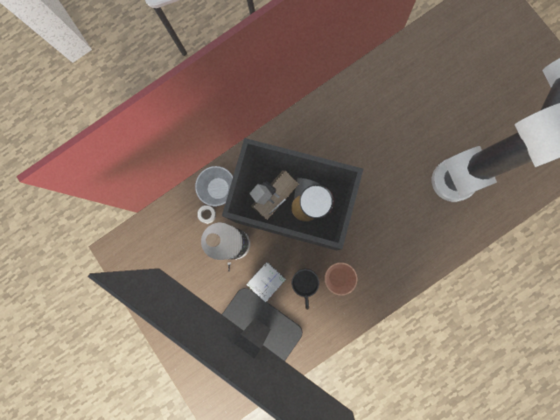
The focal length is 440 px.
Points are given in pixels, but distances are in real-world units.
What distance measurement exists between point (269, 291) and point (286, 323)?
0.101 m

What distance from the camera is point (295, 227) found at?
1279 millimetres

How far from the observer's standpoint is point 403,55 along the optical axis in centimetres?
131.6

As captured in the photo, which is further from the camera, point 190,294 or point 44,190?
point 44,190

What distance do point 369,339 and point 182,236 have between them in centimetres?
113.0

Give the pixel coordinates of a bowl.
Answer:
[213, 185]

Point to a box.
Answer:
(266,282)

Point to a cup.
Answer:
(340,278)

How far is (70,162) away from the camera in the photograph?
127.7 centimetres

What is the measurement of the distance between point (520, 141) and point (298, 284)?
661 millimetres

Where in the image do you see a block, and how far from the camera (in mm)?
[261,194], 1140 mm

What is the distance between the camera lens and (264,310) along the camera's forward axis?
1.253 m

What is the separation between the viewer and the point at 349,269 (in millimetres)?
1195

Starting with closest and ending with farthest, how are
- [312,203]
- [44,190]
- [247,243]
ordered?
[312,203]
[247,243]
[44,190]

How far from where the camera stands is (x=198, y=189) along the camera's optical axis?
50.14 inches

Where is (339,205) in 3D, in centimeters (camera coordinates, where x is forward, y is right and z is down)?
(127.8, 17.2, -1.4)

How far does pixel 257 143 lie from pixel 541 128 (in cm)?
61.1

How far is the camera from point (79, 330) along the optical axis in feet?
6.936

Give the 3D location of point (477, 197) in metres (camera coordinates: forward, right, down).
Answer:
(1.260, 0.559, -0.036)

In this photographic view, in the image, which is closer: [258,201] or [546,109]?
[546,109]

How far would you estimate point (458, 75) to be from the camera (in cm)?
130.0
